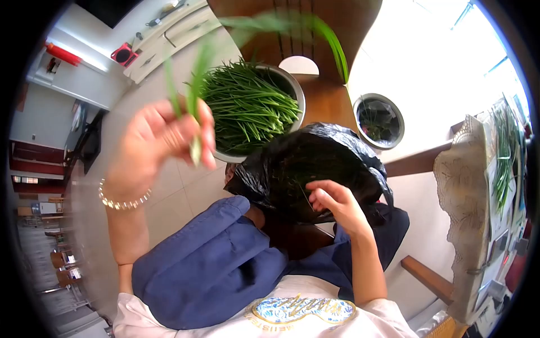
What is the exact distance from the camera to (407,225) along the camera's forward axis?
1.355 ft

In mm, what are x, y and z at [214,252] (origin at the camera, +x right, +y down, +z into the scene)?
(-82, 101, 215)

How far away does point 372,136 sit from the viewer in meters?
0.790

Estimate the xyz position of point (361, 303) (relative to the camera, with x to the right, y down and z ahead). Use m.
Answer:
(0.195, 0.271, 0.271)

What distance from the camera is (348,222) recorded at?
0.891 feet

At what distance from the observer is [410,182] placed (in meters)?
0.888

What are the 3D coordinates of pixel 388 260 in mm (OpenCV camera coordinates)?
(342, 240, 387)

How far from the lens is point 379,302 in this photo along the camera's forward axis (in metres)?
0.227

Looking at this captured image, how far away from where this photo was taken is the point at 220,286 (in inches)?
6.57

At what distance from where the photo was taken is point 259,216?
0.488 m

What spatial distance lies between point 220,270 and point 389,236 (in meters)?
0.458

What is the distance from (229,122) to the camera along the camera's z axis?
1.503 feet

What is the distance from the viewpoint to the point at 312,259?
1.300ft
